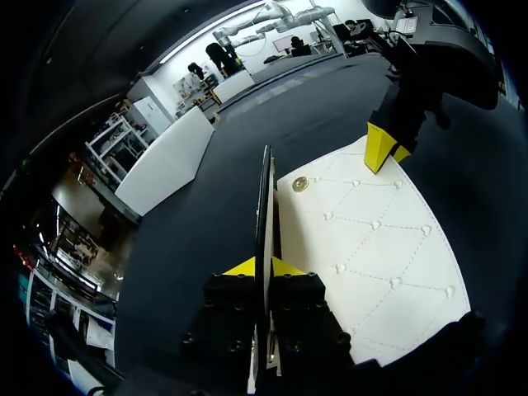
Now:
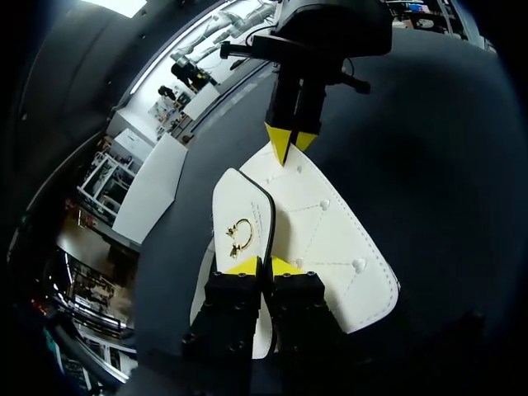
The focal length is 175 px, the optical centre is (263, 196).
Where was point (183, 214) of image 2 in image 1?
[205, 197]
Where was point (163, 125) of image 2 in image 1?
[185, 102]
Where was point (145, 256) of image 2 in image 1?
[145, 230]
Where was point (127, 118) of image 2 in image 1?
[151, 86]
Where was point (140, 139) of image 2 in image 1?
[159, 110]
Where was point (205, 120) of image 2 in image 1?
[235, 105]
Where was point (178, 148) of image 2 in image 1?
[206, 126]
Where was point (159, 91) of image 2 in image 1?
[189, 68]
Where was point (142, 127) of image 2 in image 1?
[163, 99]
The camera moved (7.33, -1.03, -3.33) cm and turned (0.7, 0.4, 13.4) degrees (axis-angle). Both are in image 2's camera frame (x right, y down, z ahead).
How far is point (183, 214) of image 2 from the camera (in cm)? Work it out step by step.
Same point in image 1: (205, 197)
Lens distortion: too large to triangulate
Depth by eye ~ 39.5 cm
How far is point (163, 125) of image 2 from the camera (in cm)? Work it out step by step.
Same point in image 1: (185, 102)
Lens distortion: too large to triangulate
Depth by eye ~ 445.2 cm
